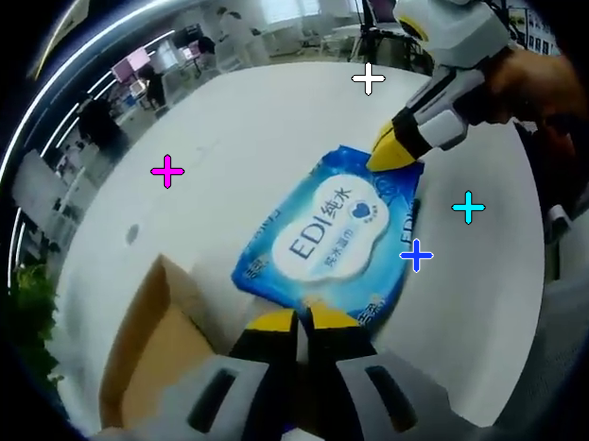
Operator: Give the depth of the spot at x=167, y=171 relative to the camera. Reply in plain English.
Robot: Along the camera's viewing axis, the spot at x=167, y=171 is 34.7 cm out.
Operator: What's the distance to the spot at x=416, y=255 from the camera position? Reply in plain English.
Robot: The spot at x=416, y=255 appears at a camera distance of 15.6 cm.
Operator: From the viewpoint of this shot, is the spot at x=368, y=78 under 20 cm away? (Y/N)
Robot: N
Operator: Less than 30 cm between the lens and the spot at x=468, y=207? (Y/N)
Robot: Y
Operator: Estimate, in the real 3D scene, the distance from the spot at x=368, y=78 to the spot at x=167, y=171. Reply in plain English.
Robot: The spot at x=368, y=78 and the spot at x=167, y=171 are 49.1 cm apart.
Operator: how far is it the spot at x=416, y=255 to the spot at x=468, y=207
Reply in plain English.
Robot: The Euclidean distance from the spot at x=416, y=255 to the spot at x=468, y=207 measures 9.5 cm.
